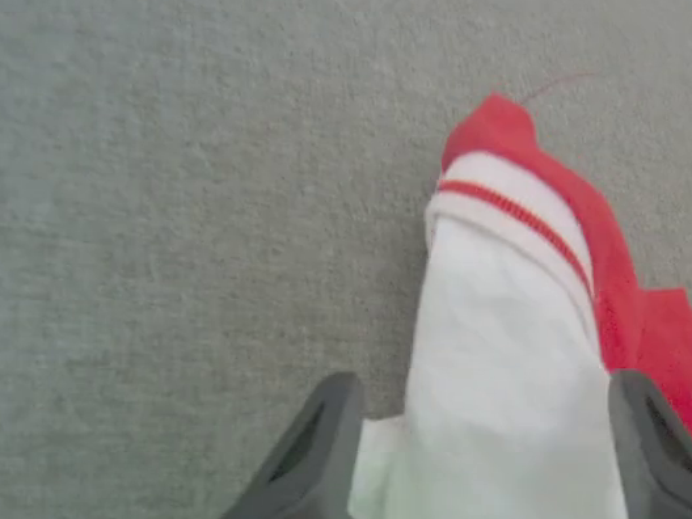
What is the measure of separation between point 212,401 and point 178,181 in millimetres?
50

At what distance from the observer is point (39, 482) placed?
0.125m

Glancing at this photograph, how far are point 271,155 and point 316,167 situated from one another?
0.037ft

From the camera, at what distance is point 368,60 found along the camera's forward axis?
200mm

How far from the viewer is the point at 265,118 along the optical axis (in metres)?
0.174

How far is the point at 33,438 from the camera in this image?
0.418ft

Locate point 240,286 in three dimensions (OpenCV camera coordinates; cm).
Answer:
(-2.2, 0.6, 15.2)

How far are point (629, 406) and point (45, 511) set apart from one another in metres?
0.101

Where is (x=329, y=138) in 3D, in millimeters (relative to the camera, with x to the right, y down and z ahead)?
(-4, -32, 179)

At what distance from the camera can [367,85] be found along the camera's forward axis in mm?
195

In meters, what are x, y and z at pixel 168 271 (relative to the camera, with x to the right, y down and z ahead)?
(-0.036, 0.003, 0.147)

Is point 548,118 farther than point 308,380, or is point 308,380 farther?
point 548,118

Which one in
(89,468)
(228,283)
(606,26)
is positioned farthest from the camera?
(606,26)

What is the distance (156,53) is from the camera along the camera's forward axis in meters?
0.170

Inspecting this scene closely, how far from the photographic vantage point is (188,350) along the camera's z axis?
14.2 centimetres

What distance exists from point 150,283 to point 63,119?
0.039m

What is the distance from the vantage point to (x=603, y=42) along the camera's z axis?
0.274 meters

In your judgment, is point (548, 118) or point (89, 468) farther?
point (548, 118)

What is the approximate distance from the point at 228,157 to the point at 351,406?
87 mm

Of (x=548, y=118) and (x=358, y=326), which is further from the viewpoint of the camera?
(x=548, y=118)

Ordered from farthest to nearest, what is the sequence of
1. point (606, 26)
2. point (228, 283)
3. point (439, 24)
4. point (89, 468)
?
point (606, 26) > point (439, 24) > point (228, 283) > point (89, 468)

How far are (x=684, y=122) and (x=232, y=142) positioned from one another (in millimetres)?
214

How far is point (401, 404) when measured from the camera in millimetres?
154
